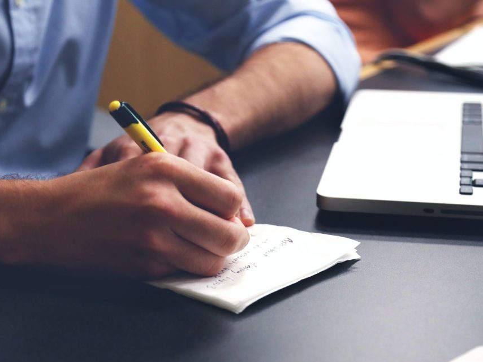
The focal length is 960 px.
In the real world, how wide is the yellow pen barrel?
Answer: The width across the yellow pen barrel works out to 1.2 cm.
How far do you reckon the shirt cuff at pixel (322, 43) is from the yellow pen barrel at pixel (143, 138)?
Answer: The vector from the shirt cuff at pixel (322, 43) to the yellow pen barrel at pixel (143, 138) has a length of 41.1 cm.
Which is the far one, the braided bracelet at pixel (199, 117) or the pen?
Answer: Of the two, the braided bracelet at pixel (199, 117) and the pen, the farther is the braided bracelet.
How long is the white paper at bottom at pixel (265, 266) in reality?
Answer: The longest measurement of the white paper at bottom at pixel (265, 266) is around 14.5 cm.
